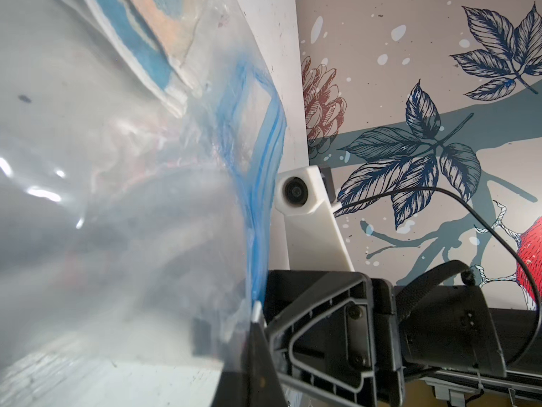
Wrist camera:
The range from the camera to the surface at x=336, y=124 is 0.686 m.
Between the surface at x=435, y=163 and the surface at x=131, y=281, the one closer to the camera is the surface at x=131, y=281.
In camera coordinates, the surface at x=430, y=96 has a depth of 0.598 m.
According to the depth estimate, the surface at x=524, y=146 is 0.553 m from the camera.
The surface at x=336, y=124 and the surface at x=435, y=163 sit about 0.247 m from each other.
